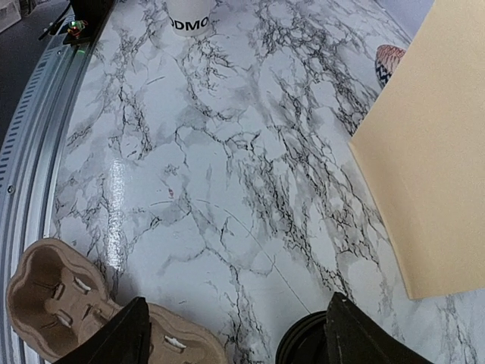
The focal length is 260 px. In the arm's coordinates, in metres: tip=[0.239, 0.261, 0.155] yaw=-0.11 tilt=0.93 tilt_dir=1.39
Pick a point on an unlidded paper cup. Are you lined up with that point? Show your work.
Unlidded paper cup: at (189, 14)
Going straight down, the gripper lands at: (223, 308)
Gap right in the picture: about -0.061 m
Gap up in the picture: about 0.397 m
Picture right, in the arm's axes = (cos(yaw), sin(yaw)) = (cos(-0.11), sin(-0.11)) = (0.994, -0.110)
Picture up, in the arm's axes = (-sin(yaw), cos(yaw)) = (0.110, 0.994)
Move = gap right * picture right + gap up * picture up = -0.061 * (0.994, -0.110) + 0.397 * (0.110, 0.994) = (-0.017, 0.401) m
Target = tip + move = (0.239, 0.261) + (-0.017, 0.401) = (0.222, 0.662) m
Distance to move = sqrt((-0.017)^2 + 0.401^2) = 0.401 m
Lined up (within 0.02 m)? 0.401 >= 0.02, so no
